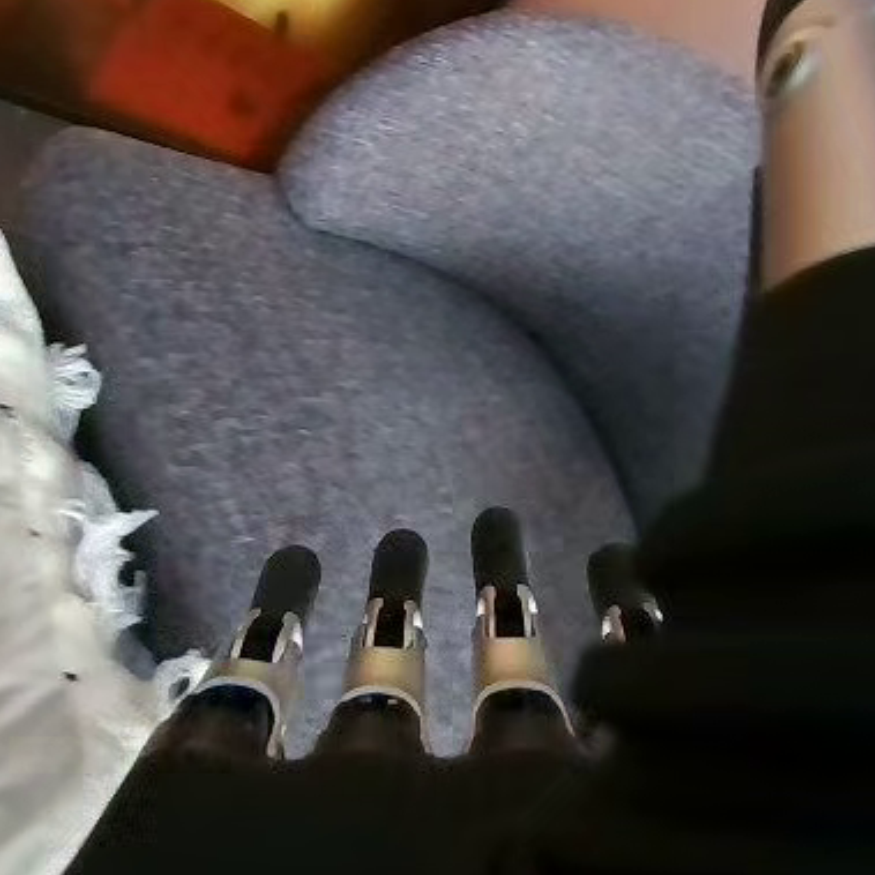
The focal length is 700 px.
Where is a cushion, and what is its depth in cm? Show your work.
Position in the image: (562, 165)
Edge pixels: (499, 303), (709, 68)
Size in pixels = sqrt((709 - 499)^2 + (303 - 68)^2) = 315 px
Real size ≈ 33.1 cm
Distance from the camera = focal length * real size / size in pixels = 700 * 33.1 / 315 = 73.6 cm
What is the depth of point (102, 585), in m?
0.38
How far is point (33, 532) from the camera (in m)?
0.37
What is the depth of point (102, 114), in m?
1.10
